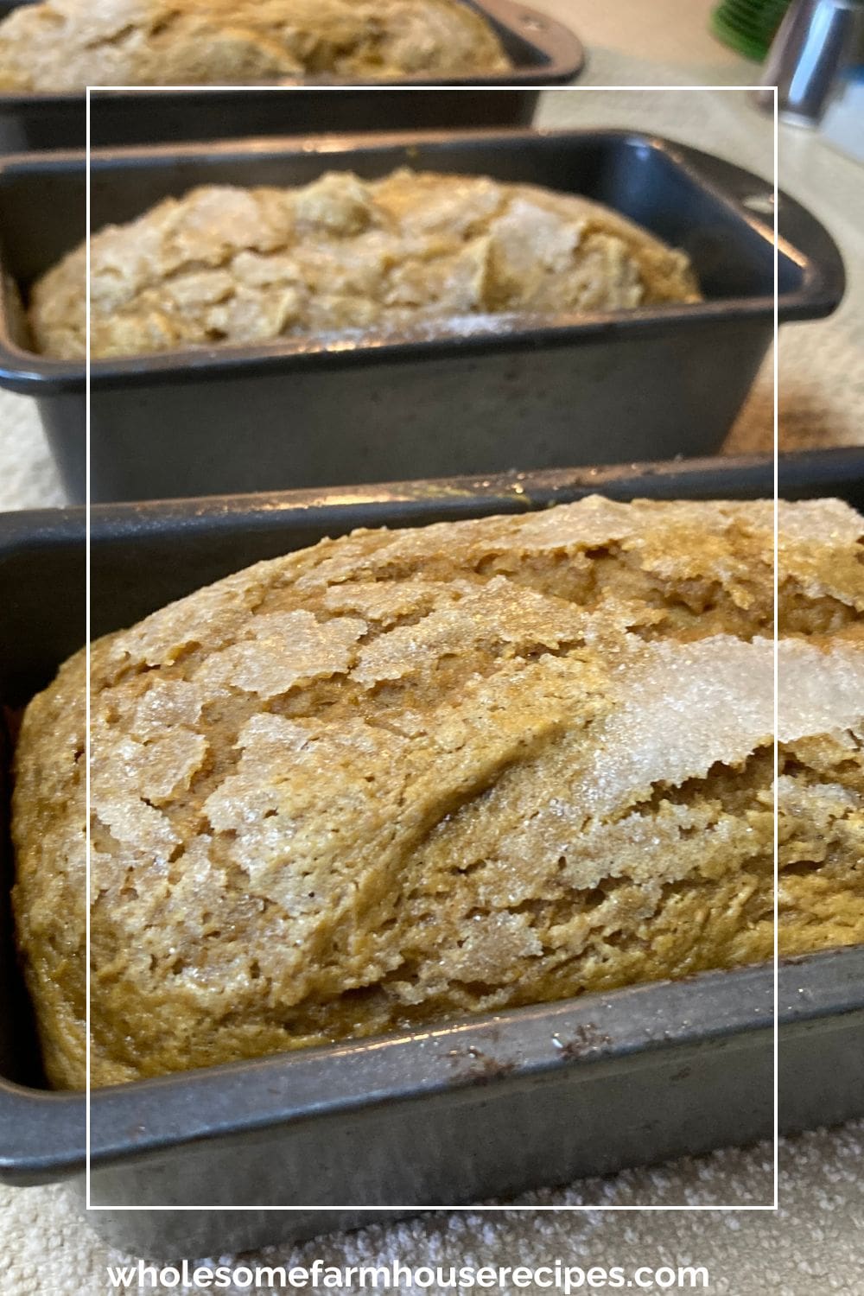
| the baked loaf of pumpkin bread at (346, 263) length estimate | 20.0 cm |
